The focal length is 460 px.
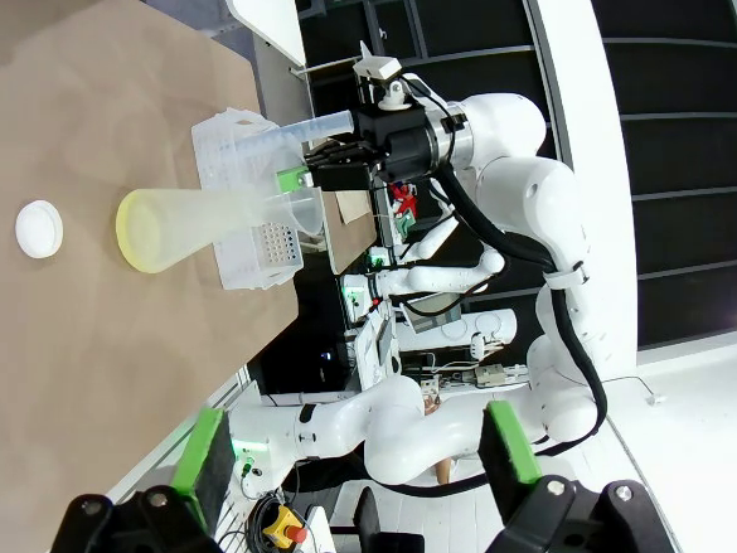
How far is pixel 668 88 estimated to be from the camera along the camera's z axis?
3.861 metres

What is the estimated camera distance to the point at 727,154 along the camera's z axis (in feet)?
12.761

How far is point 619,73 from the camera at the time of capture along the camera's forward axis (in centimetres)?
392.9

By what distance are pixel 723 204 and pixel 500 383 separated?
335.3 centimetres

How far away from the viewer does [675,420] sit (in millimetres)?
3348

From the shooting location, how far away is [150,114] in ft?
1.806

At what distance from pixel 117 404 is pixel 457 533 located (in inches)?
117.56

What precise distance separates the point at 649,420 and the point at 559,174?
13.518ft

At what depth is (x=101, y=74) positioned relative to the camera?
445 mm

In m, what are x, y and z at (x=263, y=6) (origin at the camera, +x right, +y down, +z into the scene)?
(-0.278, -0.732, 1.064)

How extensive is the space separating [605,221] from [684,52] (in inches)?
87.81

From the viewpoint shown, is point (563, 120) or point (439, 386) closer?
point (563, 120)

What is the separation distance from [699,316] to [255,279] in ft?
18.185

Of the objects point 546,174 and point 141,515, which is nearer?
point 141,515

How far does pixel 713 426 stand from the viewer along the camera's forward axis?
304.0cm

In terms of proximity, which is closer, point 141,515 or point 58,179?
point 141,515

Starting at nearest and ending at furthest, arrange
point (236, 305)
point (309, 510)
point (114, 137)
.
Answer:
1. point (114, 137)
2. point (236, 305)
3. point (309, 510)

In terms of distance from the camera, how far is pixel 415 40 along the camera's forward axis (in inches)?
172.14

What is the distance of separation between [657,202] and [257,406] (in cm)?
480.4

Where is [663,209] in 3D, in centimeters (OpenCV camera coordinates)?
(319.6, -74.5, 419.5)

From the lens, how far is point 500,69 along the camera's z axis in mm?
4322

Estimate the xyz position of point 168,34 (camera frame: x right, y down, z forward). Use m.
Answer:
(-0.313, -0.384, 0.601)

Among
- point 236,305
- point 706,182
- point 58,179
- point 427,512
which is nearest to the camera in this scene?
point 58,179
